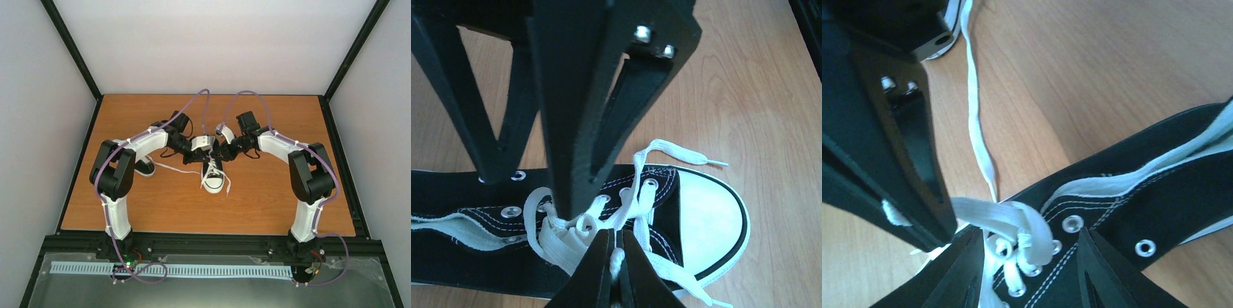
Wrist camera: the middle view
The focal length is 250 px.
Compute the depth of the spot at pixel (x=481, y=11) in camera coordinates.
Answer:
I'd estimate 8.2 centimeters.
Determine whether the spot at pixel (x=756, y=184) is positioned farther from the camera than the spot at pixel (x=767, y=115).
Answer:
nope
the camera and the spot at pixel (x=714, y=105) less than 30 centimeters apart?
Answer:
yep
